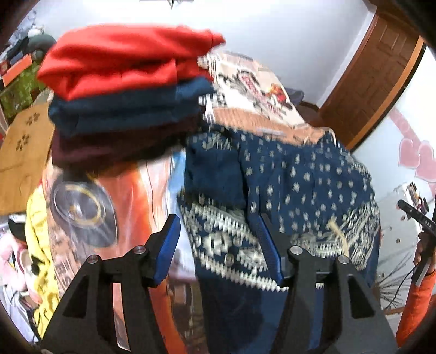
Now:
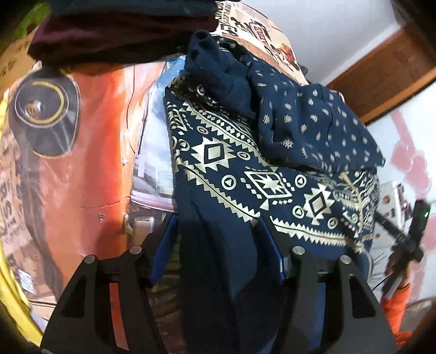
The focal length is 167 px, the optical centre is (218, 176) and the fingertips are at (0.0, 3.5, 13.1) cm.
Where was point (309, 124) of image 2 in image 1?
[292, 194]
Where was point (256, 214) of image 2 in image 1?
[248, 278]
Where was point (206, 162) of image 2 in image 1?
[213, 250]
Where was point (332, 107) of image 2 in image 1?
[314, 169]
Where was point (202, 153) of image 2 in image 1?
[209, 245]
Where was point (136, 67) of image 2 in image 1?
[148, 166]
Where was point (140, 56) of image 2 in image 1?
[148, 152]
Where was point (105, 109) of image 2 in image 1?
[134, 209]
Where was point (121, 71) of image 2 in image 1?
[137, 172]
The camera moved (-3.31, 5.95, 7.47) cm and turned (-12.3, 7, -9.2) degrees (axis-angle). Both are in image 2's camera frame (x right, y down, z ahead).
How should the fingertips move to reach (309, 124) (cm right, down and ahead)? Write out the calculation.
In image 1: (292, 194)
Lens distortion: too large to triangulate
Depth ≈ 18.1 cm
Right of the camera ≈ 11.5 cm
Down from the camera ≈ -6.6 cm
Offset = (right, down, depth) - fingertips = (11.5, -6.6, 18.1) - (0.0, 3.5, 13.1) = (11.5, -10.1, 5.0) cm
Between the fingers? no
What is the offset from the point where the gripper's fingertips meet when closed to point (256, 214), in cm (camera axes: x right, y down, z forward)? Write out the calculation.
In image 1: (248, 278)
Lens distortion: large, but it mostly cancels out here
Without the rotation = (248, 278) rotated by (12.3, -7, 9.2) degrees = (213, 235)
Disparity in x = 213 - 256 = -43 px
Pixels from centre = 213 - 218 = -5 px
Depth = (focal length * move right - pixels from centre * move ahead) / disparity = (167 * (-3.31) - (-5) * 7.47) / (-43) = (-552.77 - (-37.35)) / (-43) = -515.42 / (-43) = 12.0 cm
Right of the camera ≈ 2.8 cm
Down from the camera ≈ 2.9 cm
Offset = (right, down, depth) - fingertips = (2.8, 2.9, 12.0) - (0.0, 3.5, 13.1) = (2.8, -0.6, -1.1) cm
Between the fingers? maybe
